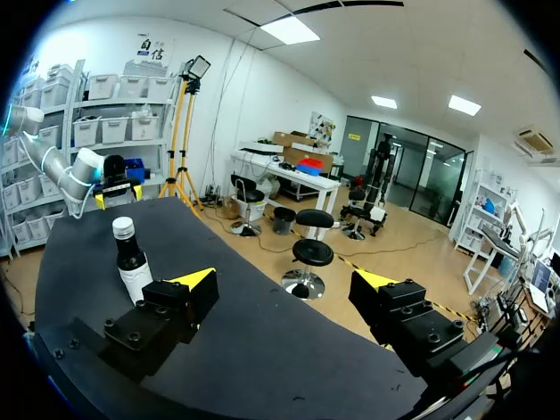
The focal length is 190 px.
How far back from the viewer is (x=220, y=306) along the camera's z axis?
0.357 metres

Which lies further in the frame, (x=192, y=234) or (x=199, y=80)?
(x=199, y=80)

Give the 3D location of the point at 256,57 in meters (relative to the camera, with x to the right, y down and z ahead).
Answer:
(-0.397, -2.390, 2.218)

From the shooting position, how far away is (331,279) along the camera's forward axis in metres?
1.583

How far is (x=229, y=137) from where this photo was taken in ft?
8.477

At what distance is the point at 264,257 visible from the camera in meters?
1.738

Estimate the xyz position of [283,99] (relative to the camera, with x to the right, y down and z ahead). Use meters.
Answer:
(0.041, -1.999, 2.983)

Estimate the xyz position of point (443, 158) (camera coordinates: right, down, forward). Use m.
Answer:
(4.111, -1.316, 3.259)

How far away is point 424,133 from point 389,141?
8.324ft

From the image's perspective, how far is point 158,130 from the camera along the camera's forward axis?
5.523 ft

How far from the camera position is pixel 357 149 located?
484.4cm

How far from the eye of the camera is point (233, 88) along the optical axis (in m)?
2.246

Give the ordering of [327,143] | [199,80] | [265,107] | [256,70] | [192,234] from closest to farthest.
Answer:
[192,234]
[199,80]
[256,70]
[265,107]
[327,143]

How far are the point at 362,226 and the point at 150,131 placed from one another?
310.5 cm

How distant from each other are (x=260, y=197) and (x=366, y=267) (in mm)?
1380

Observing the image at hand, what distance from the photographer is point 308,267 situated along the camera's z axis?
1.438m

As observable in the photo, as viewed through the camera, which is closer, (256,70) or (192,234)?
(192,234)

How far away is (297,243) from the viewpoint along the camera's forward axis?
141.6 centimetres

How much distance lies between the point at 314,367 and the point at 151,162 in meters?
2.389

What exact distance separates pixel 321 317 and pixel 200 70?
204.4 centimetres

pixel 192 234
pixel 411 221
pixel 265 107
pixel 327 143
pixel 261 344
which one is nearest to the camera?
pixel 261 344

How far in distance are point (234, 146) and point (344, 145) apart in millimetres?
3611

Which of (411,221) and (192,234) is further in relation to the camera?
(411,221)
